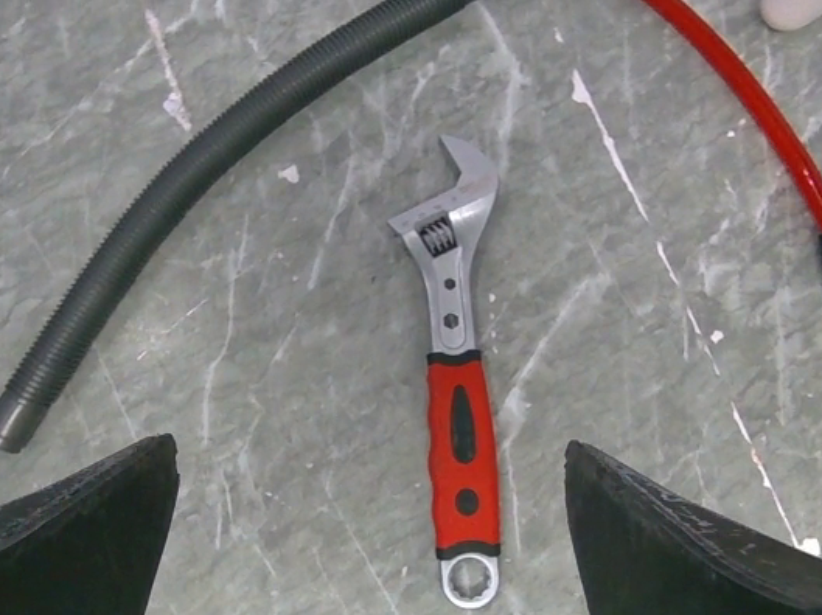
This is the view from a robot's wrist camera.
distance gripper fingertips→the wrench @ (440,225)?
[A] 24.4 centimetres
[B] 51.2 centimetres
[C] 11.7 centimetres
A
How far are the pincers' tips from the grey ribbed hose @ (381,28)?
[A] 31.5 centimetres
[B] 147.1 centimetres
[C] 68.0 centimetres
A
